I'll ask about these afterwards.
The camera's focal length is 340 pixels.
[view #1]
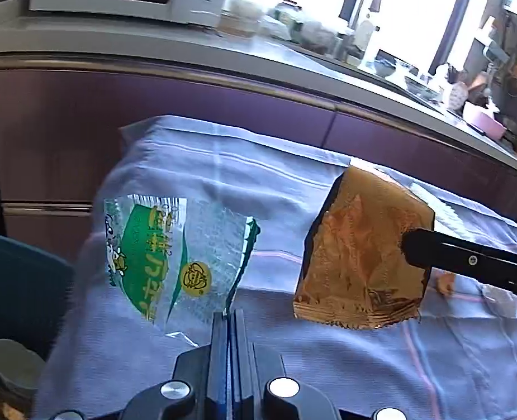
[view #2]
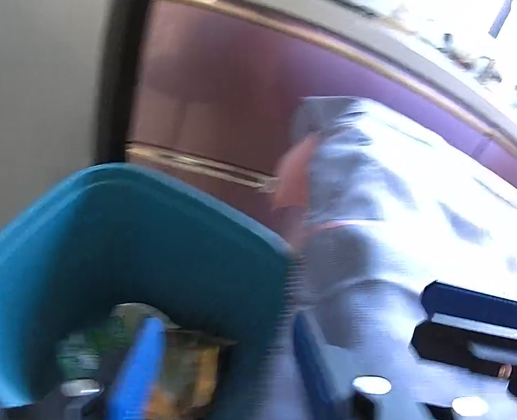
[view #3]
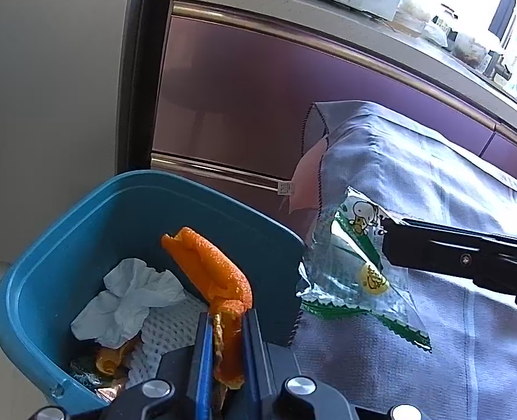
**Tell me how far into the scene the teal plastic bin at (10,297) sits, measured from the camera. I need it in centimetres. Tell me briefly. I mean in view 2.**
Depth: 18.5 centimeters.

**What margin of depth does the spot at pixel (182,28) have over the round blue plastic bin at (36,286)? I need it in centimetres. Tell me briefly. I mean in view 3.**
31.7 centimeters farther.

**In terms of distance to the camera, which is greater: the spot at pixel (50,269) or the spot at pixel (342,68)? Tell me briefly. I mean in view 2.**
The spot at pixel (342,68) is more distant.

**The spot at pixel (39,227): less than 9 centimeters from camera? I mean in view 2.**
No

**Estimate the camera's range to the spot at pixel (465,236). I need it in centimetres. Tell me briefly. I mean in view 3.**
Approximately 12.9 centimeters.

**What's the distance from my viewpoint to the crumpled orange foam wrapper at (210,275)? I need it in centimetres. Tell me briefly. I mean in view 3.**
Maybe 14.3 centimeters.

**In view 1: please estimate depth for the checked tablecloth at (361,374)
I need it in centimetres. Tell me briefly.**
It's roughly 20.6 centimeters from the lens.

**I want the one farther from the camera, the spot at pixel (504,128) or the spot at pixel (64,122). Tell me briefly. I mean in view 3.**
The spot at pixel (504,128), it's more distant.

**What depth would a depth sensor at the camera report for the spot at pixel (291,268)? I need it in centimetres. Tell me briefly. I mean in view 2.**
About 23.7 centimeters.

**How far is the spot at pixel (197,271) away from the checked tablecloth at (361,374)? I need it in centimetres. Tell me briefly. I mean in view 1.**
About 15.3 centimeters.

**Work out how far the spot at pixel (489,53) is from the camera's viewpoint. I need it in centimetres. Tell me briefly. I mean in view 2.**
Its depth is about 93.9 centimeters.

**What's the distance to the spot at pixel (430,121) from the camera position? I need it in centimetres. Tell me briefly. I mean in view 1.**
About 88.6 centimeters.

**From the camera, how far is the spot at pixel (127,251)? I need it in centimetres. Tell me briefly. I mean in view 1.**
The depth is 12.6 centimeters.

